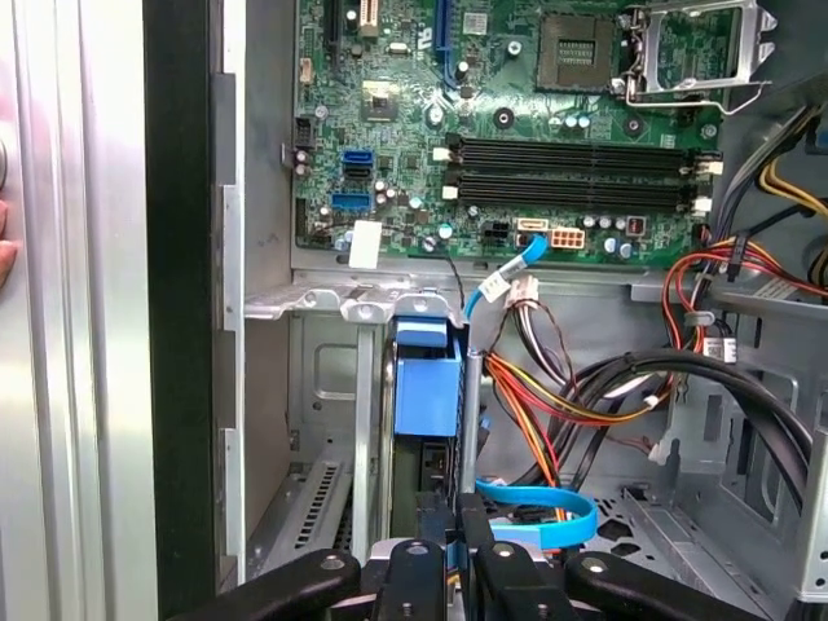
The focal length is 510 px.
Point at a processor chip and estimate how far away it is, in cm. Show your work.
Location: (576, 42)
Opposite edges: (539, 51), (610, 54)
Size in pixels = √((610 − 539)² + (54 − 51)²) = 71 px
Actual size ≈ 4.1 cm
Distance = focal length × actual size / size in pixels = 510 × 4.1 / 71 = 29.5 cm
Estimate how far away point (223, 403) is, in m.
0.17
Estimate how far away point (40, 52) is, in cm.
31.6
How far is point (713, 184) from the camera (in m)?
0.31
